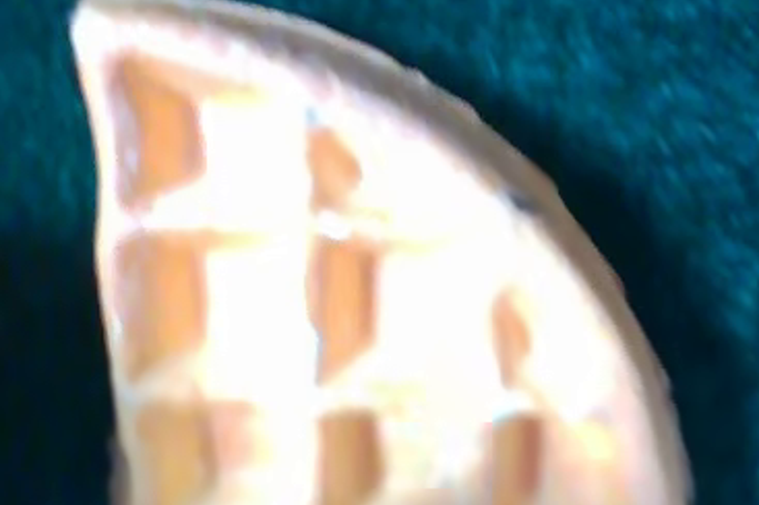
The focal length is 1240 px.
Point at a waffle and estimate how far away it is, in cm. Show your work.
Position in the image: (383, 365)
Edge pixels: (98, 280), (621, 293)
Size in the image = sqrt((621 - 98)**2 + (293 - 280)**2) = 523 px
Physical size ~ 6.7 cm
Distance from the camera = focal length * physical size / size in the image = 1240 * 6.7 / 523 = 15.9 cm
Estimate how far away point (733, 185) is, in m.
0.187
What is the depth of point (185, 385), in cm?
16.4
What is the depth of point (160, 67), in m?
0.152
